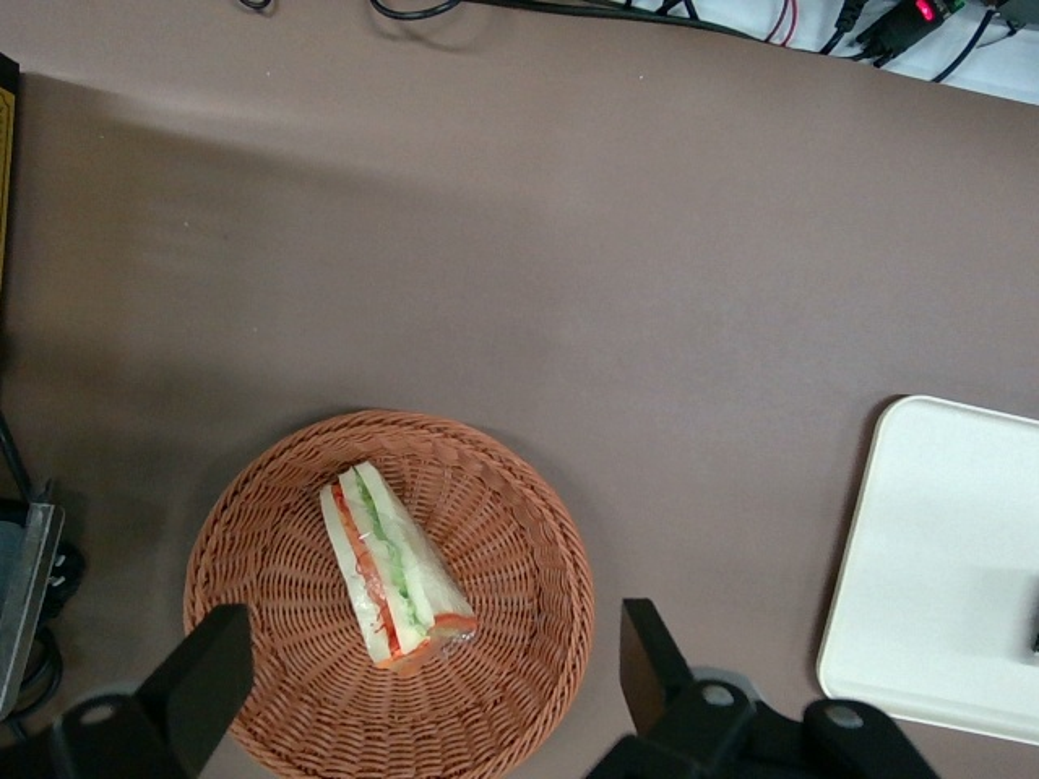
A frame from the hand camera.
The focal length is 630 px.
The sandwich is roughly 2.4 inches across.
